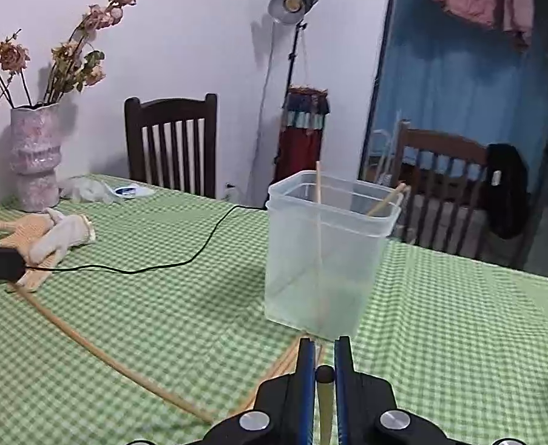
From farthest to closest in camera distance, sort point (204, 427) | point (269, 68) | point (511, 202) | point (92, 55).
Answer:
point (269, 68)
point (511, 202)
point (92, 55)
point (204, 427)

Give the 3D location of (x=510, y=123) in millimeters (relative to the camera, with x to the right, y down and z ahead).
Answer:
(1918, -866, 2574)

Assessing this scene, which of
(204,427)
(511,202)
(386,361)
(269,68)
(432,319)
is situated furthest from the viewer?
(269,68)

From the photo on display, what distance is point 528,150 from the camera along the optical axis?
8.250 feet

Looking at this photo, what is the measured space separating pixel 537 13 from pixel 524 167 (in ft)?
6.784

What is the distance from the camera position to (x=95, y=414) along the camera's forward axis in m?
0.302

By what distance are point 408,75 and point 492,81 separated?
28.20 inches

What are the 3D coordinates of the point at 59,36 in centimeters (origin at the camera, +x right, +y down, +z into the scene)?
(-56.9, -48.6, 76.5)

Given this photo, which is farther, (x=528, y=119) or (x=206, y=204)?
(x=528, y=119)

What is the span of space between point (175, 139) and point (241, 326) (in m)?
0.820

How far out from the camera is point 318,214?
400 mm

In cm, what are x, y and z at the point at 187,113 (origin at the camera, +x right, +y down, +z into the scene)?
(-28.2, -34.7, 114.0)

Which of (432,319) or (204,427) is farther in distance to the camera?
(432,319)

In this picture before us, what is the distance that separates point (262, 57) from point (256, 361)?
1721 millimetres

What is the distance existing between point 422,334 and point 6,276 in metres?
0.477

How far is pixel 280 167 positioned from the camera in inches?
74.63

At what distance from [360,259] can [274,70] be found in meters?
1.649

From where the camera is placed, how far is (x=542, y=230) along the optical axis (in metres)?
1.880

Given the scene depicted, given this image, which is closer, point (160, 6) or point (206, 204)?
point (206, 204)

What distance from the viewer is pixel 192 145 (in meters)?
1.208

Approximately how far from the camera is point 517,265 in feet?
6.489

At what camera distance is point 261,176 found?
2.045 meters

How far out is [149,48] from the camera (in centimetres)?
111.2
